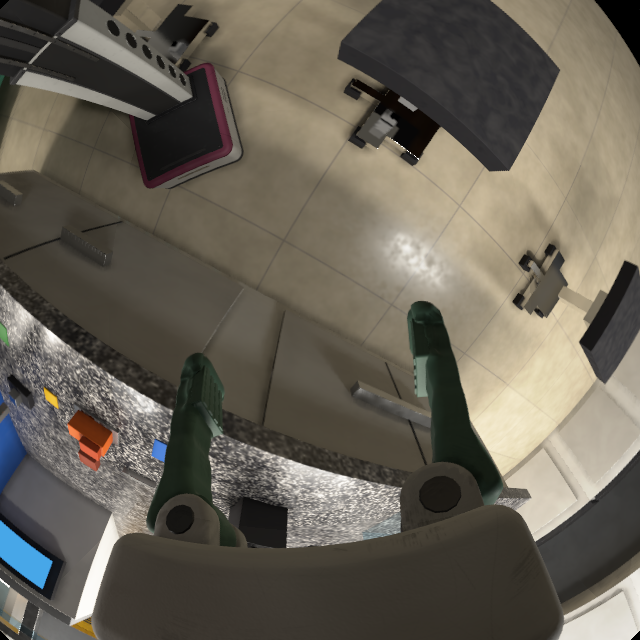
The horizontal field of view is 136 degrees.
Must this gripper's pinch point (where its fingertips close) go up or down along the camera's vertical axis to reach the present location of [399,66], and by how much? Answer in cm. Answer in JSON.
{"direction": "up", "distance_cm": 50.1}

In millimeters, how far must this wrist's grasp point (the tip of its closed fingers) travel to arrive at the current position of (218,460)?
468

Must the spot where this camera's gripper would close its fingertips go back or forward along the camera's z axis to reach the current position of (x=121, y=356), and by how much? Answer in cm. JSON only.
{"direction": "forward", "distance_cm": 28.0}

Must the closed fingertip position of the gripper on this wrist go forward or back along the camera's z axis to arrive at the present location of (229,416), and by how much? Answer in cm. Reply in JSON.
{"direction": "forward", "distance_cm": 33.6}

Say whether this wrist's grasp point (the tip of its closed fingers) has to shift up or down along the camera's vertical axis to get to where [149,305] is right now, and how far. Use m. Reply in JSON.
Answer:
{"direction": "up", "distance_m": 0.057}

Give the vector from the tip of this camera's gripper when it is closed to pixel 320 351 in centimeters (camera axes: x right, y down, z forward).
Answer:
(0.8, 10.2, 87.2)

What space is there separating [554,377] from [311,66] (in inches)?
105.65

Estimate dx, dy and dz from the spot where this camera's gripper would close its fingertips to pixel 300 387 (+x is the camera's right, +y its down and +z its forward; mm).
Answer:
(-50, 177, 618)

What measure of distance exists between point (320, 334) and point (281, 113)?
97.7 cm

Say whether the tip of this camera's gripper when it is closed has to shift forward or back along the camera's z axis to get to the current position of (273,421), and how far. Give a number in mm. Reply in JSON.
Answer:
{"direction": "forward", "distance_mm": 450}

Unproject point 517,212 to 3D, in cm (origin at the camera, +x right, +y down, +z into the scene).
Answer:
(105.2, -57.3, 108.1)

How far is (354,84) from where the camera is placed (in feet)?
2.54

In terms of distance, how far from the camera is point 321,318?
1309 millimetres

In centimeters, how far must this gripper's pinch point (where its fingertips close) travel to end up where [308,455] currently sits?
44.3

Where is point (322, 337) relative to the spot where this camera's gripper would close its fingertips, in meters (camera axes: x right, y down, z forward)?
(0.016, 0.057, 0.986)

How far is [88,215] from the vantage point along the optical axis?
78.8 centimetres

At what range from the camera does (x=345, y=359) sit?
1.07 metres

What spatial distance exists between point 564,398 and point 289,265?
2771 millimetres

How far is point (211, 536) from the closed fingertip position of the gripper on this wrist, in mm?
98

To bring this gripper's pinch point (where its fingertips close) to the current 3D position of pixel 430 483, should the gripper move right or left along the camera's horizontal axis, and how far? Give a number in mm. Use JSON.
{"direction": "right", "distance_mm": 30}
